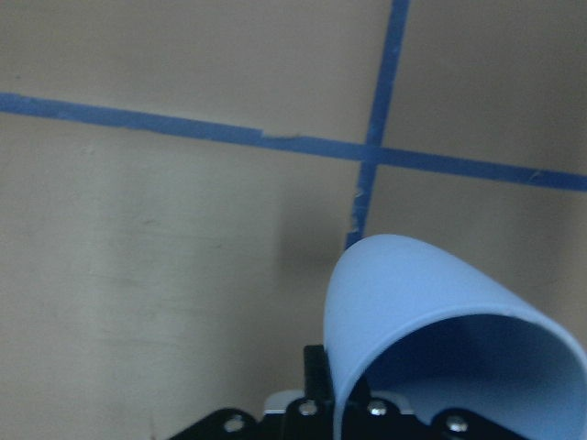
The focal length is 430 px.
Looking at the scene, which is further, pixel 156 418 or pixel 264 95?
pixel 156 418

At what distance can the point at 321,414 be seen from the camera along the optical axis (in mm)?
111

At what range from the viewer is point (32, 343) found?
0.833 ft

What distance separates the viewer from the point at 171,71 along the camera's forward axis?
0.233 meters

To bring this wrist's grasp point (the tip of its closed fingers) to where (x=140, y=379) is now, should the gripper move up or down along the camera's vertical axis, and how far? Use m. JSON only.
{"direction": "down", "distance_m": 0.040}

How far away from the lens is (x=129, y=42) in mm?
229

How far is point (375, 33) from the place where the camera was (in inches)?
9.28

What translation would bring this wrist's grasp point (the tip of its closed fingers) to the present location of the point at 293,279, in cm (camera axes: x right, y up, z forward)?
(-1.4, 2.3, 9.7)

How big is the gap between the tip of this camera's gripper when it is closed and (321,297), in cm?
10.1

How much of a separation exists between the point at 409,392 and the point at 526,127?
171 mm

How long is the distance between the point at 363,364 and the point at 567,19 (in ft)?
0.778

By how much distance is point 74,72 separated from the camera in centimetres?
22.9

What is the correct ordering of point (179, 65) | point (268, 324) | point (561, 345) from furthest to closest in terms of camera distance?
point (268, 324) → point (179, 65) → point (561, 345)

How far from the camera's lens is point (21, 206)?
0.240 meters

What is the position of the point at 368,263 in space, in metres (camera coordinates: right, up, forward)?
(0.031, -0.018, 0.180)

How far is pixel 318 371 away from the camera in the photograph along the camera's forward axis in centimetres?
13.7

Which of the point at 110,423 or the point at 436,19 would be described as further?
the point at 110,423

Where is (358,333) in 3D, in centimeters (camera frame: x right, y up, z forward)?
(2.0, -3.6, 13.6)

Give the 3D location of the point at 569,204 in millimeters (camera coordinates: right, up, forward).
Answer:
(168, 10, 261)

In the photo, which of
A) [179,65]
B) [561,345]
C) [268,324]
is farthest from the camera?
[268,324]

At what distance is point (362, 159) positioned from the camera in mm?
248

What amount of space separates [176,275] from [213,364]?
0.200 feet

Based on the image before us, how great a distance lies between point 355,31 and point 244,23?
0.061m

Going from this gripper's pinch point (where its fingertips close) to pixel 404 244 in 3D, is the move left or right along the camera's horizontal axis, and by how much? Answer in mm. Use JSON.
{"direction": "right", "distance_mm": 39}

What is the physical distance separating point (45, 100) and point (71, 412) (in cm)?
18.8

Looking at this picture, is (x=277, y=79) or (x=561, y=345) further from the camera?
(x=277, y=79)

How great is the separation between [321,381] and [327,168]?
0.466ft
